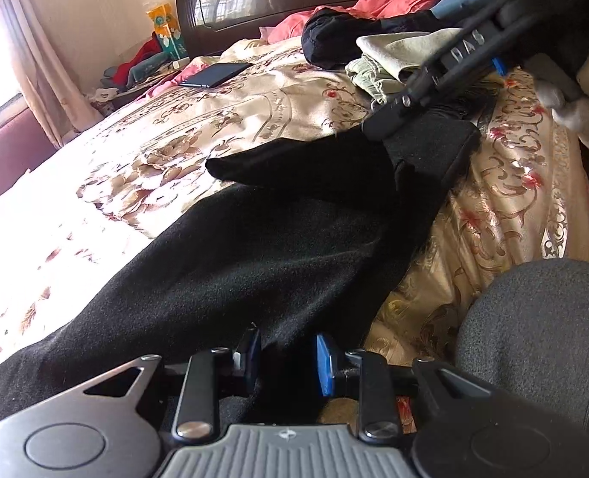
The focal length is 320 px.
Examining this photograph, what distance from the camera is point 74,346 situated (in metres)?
0.170

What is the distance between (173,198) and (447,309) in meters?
0.296

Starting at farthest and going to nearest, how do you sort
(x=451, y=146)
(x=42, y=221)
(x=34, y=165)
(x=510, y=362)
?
(x=34, y=165) > (x=42, y=221) > (x=451, y=146) > (x=510, y=362)

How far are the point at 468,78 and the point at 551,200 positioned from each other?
200mm

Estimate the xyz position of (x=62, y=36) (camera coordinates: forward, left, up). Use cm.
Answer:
(135.0, 150.6, 138.9)

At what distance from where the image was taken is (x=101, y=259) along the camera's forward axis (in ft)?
0.934

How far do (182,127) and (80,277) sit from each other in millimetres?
362

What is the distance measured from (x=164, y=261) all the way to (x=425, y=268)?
0.608ft

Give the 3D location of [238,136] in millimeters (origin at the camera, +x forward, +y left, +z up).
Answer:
(424, 77, 143)

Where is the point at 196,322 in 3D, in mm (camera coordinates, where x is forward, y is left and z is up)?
(176, 58, -48)

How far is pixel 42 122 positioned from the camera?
140.3cm

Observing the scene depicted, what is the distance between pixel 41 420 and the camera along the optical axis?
1.80 inches

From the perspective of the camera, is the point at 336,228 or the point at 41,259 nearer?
the point at 336,228

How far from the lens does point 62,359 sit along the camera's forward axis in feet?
0.545

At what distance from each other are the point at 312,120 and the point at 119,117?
78.2 cm

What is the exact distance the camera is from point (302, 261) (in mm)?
198

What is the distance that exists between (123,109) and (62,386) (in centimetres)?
117.2

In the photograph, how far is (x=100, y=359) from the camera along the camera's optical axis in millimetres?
164

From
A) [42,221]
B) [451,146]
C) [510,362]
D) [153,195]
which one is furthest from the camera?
[42,221]

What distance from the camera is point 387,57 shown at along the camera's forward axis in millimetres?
383

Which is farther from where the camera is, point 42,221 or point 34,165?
point 34,165

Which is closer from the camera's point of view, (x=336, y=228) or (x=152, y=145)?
(x=336, y=228)

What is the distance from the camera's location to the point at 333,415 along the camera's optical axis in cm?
13.7
